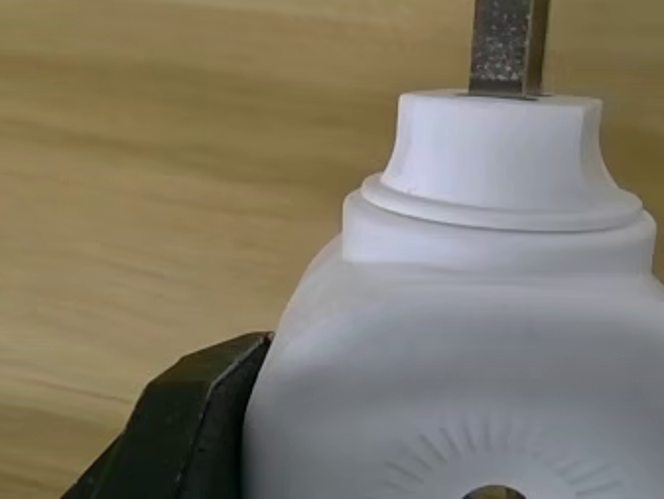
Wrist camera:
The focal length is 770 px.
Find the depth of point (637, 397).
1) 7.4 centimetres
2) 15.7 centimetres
1)
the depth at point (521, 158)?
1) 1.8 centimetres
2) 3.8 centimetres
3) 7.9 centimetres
3)
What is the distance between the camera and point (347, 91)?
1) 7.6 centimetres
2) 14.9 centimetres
2)
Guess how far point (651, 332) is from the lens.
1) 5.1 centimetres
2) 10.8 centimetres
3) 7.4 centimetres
3)
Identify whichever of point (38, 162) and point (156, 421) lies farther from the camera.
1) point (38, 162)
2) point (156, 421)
1)
